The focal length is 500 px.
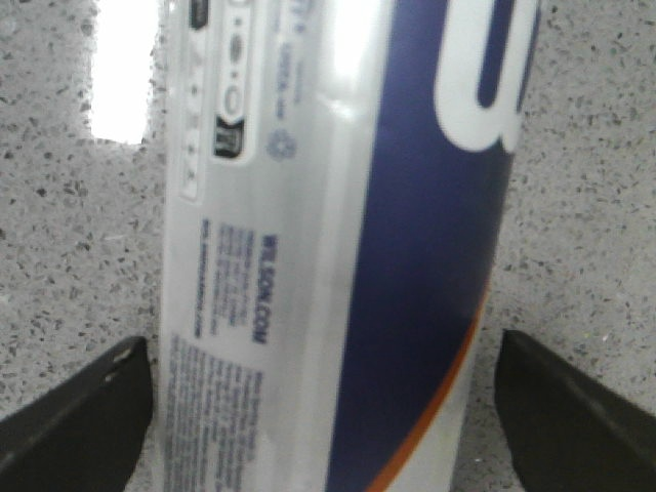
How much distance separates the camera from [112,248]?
0.147 metres

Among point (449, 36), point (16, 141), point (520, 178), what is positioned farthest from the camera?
point (520, 178)

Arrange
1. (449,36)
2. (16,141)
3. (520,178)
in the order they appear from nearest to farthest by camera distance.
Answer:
(449,36) < (16,141) < (520,178)

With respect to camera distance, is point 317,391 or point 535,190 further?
point 535,190

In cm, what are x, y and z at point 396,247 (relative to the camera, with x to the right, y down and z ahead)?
(1.2, 0.2, 8.5)

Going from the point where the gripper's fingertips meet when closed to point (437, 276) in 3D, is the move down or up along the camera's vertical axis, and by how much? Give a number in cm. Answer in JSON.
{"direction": "up", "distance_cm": 2.5}

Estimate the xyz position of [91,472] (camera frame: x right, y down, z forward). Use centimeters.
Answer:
(-3.8, 3.9, 8.4)

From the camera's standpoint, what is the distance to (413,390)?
0.310 ft

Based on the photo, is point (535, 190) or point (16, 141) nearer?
point (16, 141)

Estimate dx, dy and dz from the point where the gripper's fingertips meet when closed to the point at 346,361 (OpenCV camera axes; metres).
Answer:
(0.001, -0.010, -0.027)

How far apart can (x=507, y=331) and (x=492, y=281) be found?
6.5 cm

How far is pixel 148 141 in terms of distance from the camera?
0.142 meters

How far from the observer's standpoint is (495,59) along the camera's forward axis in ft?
0.268

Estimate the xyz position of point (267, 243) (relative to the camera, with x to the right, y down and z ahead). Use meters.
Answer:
(-0.010, 0.002, 0.085)

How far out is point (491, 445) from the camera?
19.2 cm

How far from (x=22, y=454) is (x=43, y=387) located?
0.096m

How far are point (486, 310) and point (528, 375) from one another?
0.081m

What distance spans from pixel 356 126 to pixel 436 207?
0.77 inches

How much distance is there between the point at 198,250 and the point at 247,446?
0.038m

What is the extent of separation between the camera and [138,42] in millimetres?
135

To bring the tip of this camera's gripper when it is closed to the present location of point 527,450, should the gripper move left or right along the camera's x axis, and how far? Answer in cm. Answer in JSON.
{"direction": "right", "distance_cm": 3.6}

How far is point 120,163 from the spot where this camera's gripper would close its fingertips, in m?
0.083

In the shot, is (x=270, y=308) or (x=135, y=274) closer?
(x=270, y=308)

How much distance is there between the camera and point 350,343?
8.8cm

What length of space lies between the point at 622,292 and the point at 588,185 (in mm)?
45

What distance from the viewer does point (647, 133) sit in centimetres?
17.0

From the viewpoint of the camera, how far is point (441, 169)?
83 mm
